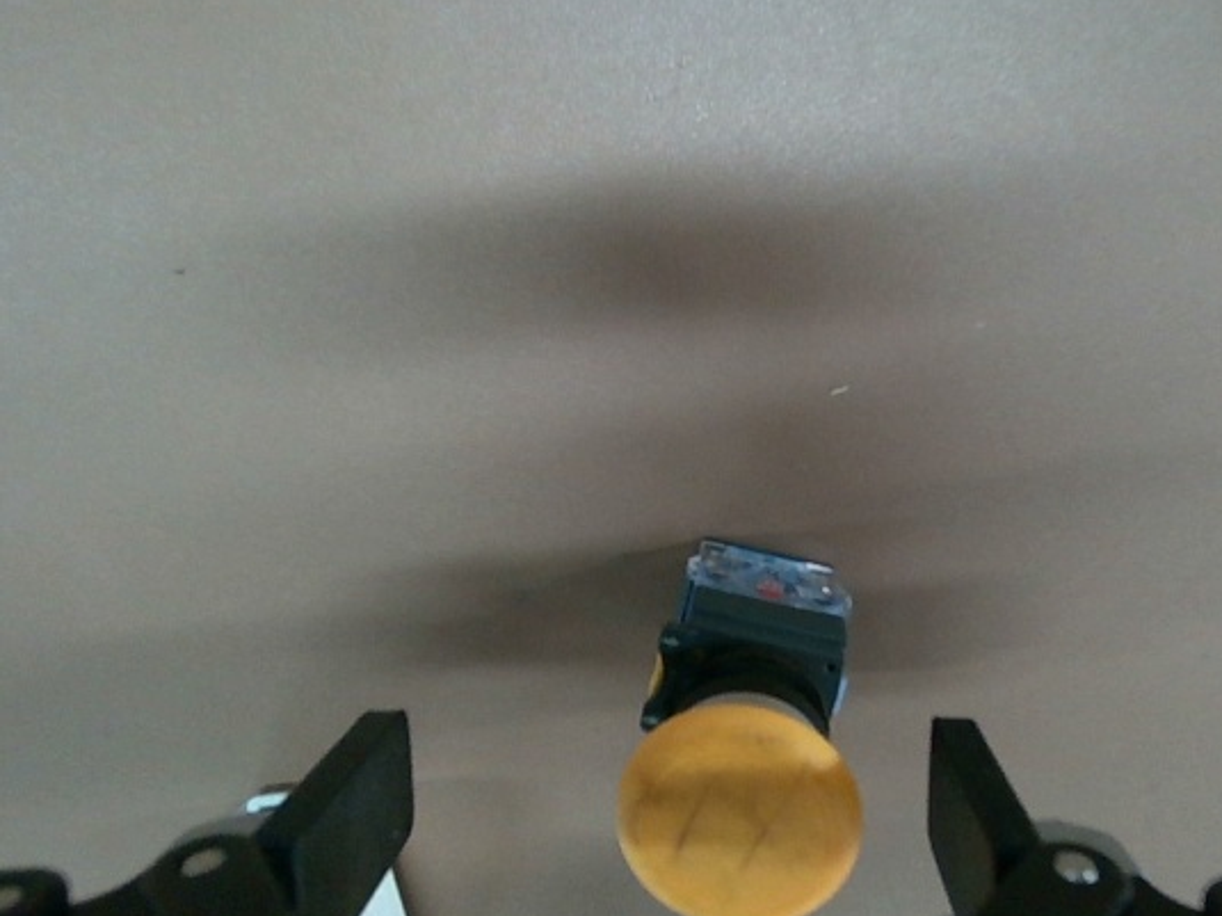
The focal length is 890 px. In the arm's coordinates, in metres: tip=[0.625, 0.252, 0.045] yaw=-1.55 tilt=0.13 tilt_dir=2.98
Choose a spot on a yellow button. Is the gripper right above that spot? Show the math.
Yellow button: pixel (738, 802)
Where the gripper would land: (678, 741)
Gap right in the image ~ 0.011 m
Gap up in the image ~ 0.009 m (measured parallel to the ground, though from here the point appears below the landing spot)
Image right, in the arm's axes = (cos(yaw), sin(yaw)) = (cos(-1.55), sin(-1.55)) = (0.021, -1.000)
Image up, in the arm's axes = (-sin(yaw), cos(yaw)) = (1.000, 0.021)
Move = gap right * image right + gap up * image up = 0.011 * (0.021, -1.000) + 0.009 * (1.000, 0.021) = (0.009, -0.011) m
Target = tip + move = (0.625, 0.252) + (0.009, -0.011) = (0.634, 0.241) m
Length of the move = sqrt(0.009**2 + (-0.011)**2) = 0.014 m
Lined up (within 0.02 m)? 0.014 < 0.02, so yes
